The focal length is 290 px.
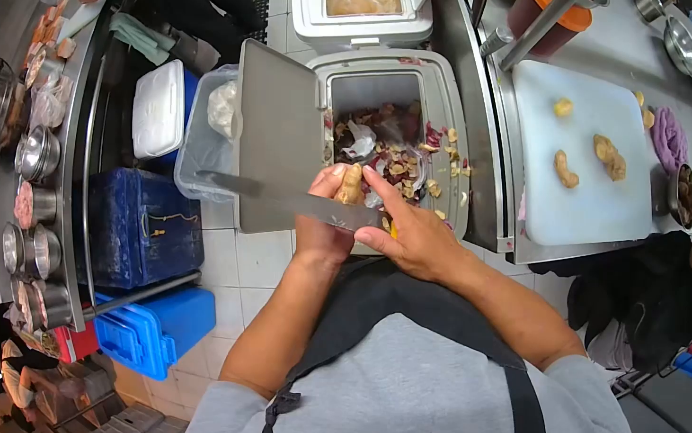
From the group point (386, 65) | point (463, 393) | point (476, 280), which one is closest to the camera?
point (463, 393)

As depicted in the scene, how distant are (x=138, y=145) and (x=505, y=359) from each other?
4.860 ft

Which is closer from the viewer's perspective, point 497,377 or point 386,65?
point 497,377

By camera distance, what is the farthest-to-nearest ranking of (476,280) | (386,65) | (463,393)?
(386,65) > (476,280) > (463,393)

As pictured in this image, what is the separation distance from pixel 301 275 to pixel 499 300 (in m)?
0.247

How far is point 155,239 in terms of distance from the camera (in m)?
1.017

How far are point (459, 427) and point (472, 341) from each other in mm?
104

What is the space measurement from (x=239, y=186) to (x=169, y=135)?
1082 mm

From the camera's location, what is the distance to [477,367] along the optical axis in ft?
0.691

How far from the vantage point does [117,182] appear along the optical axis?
87.6 cm

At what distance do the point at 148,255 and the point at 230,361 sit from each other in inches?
35.47

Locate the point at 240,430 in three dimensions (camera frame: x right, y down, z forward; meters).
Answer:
(-0.093, 0.196, 0.200)

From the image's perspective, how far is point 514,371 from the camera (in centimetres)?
20.5

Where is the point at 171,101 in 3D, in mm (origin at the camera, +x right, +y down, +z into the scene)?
(-773, -515, 1053)

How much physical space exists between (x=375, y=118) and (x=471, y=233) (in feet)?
1.708

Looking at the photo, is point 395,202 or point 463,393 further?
point 395,202

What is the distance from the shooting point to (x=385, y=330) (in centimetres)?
27.2

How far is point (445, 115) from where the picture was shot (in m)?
0.621

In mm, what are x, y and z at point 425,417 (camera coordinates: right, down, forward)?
(60, 149, 173)

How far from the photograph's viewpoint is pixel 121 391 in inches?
58.68

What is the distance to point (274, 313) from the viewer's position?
348mm

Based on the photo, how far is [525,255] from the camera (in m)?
0.460
